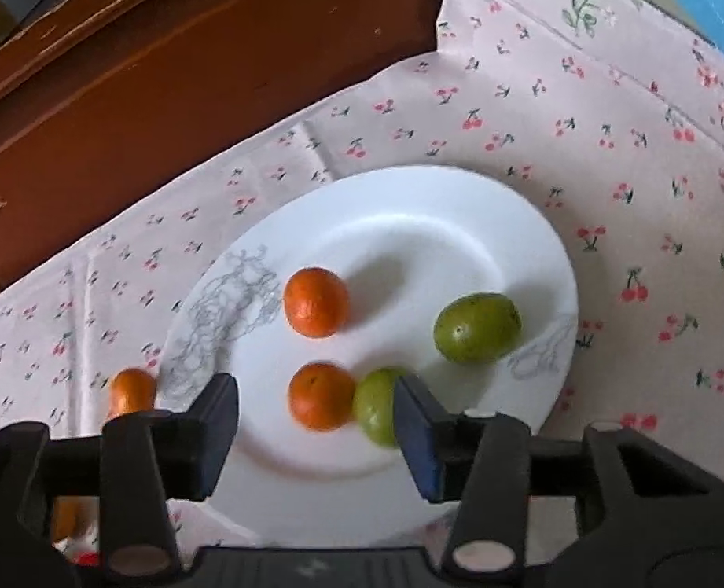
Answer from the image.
[request] How far does the camera sit from the white plate at pixel (437,233)?
A: 16.9 centimeters
B: 28.8 centimeters
[reply] B: 28.8 centimeters
[request] In three-dimensional space, how far apart are the white plate at pixel (437,233) and the point at (110,367)?
A: 40.0 centimeters
B: 20.2 centimeters
[reply] B: 20.2 centimeters
[request] What distance is there between the point at (333,56) and the point at (430,169)?
A: 26.5 centimeters
B: 14.1 centimeters
[reply] B: 14.1 centimeters
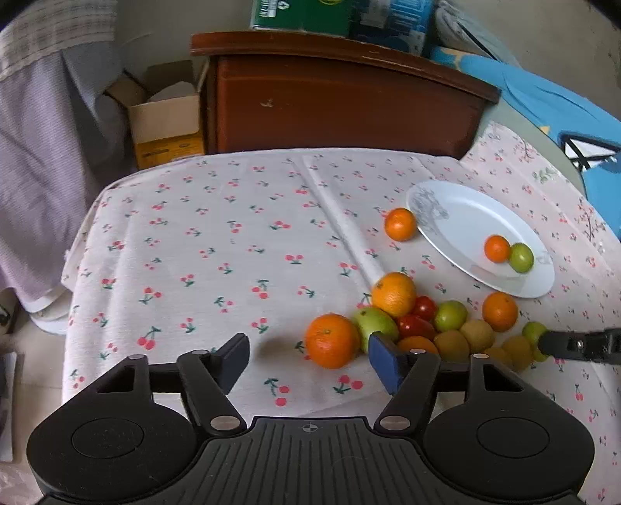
[request] How far does the camera sit from the lone orange at pixel (400,224)?
A: 25.2 centimeters
B: 38.3 centimeters
C: 16.6 centimeters
D: 58.2 centimeters
[reply] A: 25.2 centimeters
[request] In three-dimensional space, how far apart are the cardboard box at pixel (163,117) and the brown wooden cabinet at pixel (330,105)?
A: 27.0 centimeters
B: 42.0 centimeters
[reply] A: 27.0 centimeters
[request] What distance is there between the point at (238,457) and the point at (230,128)?
A: 51.1 centimeters
B: 36.3 centimeters
C: 25.8 centimeters
D: 18.3 centimeters
[reply] B: 36.3 centimeters
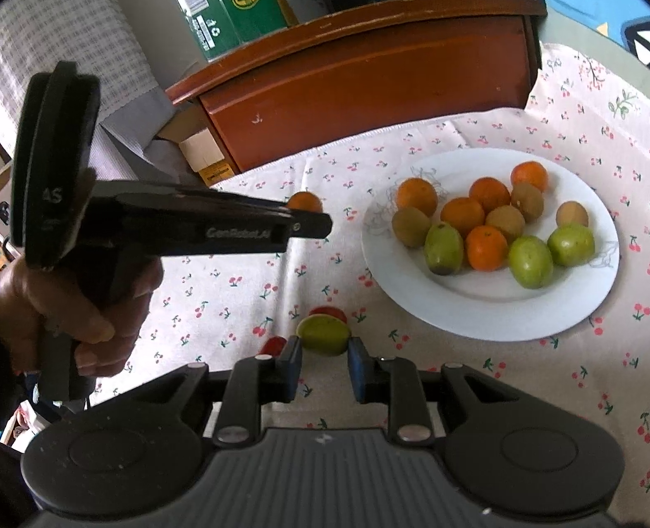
[request] How far does the camera sit from the point at (393,310)?
A: 9.5 centimeters
B: 19.4 centimeters
C: 4.6 centimeters
D: 2.3 centimeters
[reply] B: 19.4 centimeters
[request] In three-dimensional space, how far apart are the green fruit at pixel (323,334) and the point at (158,440)?
A: 9.3 centimeters
B: 28.3 centimeters
C: 16.3 centimeters
[reply] A: 9.3 centimeters
[request] What distance is there between the point at (393,310) and the point at (148,229)?
A: 7.5 centimeters
B: 14.9 centimeters
[reply] B: 14.9 centimeters
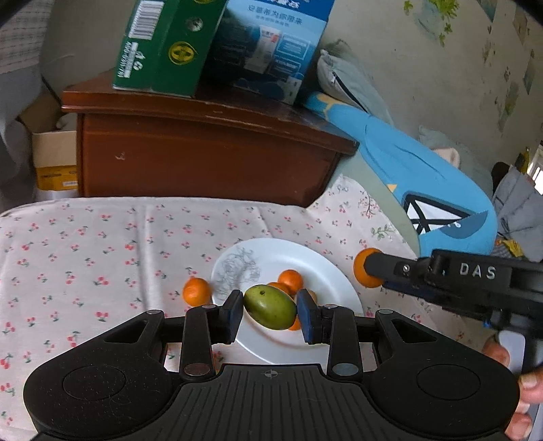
[request] How far does the camera sit from the green fruit at pixel (270,307)?
A: 13.5 centimeters
B: 23.4 centimeters
C: 40.4 centimeters
D: 69.8 centimeters
[reply] A: 13.5 centimeters
[request] In three-dimensional space, how far apart are the point at (129,74) and the point at (260,177)?
A: 26.8 centimeters
B: 13.3 centimeters
C: 6.6 centimeters
[reply] A: 26.8 centimeters
[request] What distance is there between the green fruit at pixel (270,307) and the point at (81,378)?
A: 16.6 centimeters
B: 10.3 centimeters
C: 26.7 centimeters
[reply] B: 10.3 centimeters
